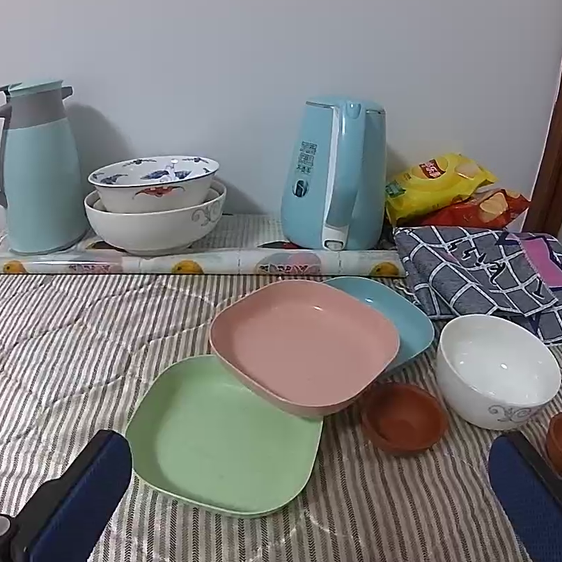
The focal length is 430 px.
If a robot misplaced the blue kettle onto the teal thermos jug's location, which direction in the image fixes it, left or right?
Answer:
Right.
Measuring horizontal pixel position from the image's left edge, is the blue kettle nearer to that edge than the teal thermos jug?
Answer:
No.
